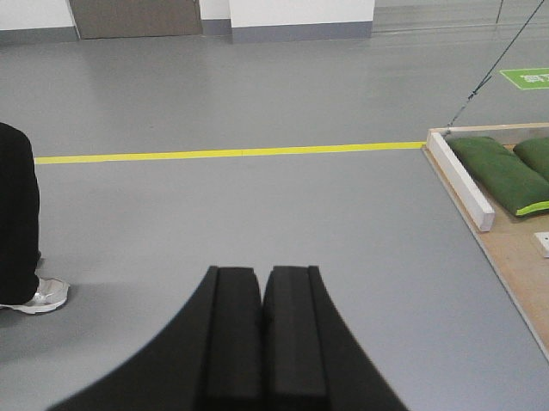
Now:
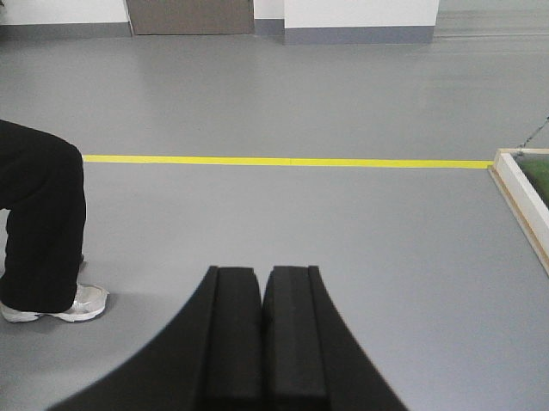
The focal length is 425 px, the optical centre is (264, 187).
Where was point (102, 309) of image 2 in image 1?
[64, 300]
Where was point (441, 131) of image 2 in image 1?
[380, 117]
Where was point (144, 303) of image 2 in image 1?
[104, 292]
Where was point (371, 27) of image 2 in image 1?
[313, 25]
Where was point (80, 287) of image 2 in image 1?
[41, 280]
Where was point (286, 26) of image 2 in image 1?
[233, 25]
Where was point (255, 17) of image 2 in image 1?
[202, 18]
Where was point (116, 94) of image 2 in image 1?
[65, 97]
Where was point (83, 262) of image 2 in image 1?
[41, 259]
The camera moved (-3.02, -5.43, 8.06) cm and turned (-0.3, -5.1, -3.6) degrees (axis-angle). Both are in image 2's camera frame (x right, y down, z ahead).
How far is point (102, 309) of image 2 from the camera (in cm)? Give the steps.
Same point in image 1: (64, 300)
Lens distortion: small
Corrected for the turn = (64, 300) rotated by (0.3, 5.1, 3.6) degrees = (102, 282)
Shift in y = 282 − 309 = -27 px
Pixels from centre = 282 − 187 = 95 px
Depth = (focal length × move down − pixels from centre × move ahead) ÷ shift = (425 × (-5.43) − 95 × 8.06) ÷ (-27) = (-2307.75 − 765.7) ÷ (-27) = -3073.45 ÷ (-27) = 113.8 cm
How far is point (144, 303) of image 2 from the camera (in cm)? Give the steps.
Same point in image 1: (104, 292)
Lens distortion: small
Corrected for the turn = (104, 292) rotated by (0.3, 5.1, 3.6) degrees = (140, 278)
Shift in y = 278 − 303 = -25 px
Pixels from centre = 278 − 187 = 91 px
Depth = (focal length × move down − pixels from centre × move ahead) ÷ shift = (425 × (-5.43) − 91 × 8.06) ÷ (-25) = (-2307.75 − 733.46) ÷ (-25) = -3041.21 ÷ (-25) = 121.6 cm
